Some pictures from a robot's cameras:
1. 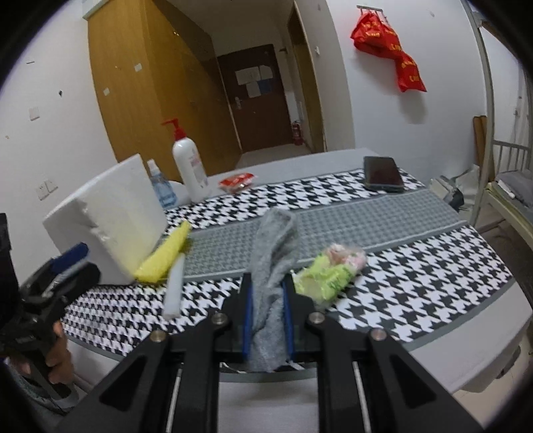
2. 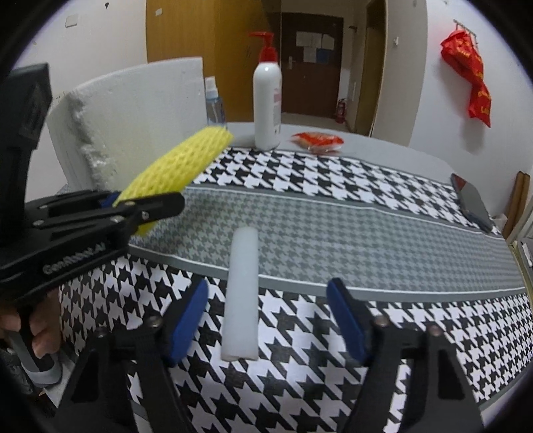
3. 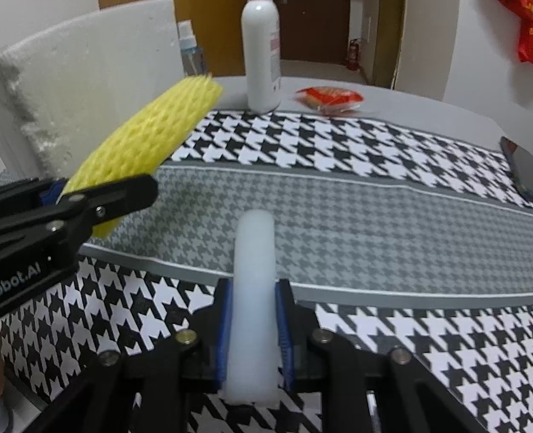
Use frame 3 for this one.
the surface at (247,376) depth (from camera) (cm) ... 9.2
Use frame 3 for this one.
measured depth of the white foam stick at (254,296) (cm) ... 11.6
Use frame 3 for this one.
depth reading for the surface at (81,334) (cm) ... 12.4
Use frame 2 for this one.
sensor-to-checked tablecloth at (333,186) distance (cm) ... 24.5
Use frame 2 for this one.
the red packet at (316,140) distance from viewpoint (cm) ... 30.5
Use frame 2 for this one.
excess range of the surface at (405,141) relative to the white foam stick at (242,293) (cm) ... 88.1
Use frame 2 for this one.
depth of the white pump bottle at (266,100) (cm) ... 25.9
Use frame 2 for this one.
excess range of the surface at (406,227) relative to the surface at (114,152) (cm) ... 5.7
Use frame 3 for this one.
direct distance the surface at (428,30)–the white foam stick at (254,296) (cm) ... 165.5
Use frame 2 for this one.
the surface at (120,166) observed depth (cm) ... 14.7
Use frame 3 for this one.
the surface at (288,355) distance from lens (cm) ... 7.4
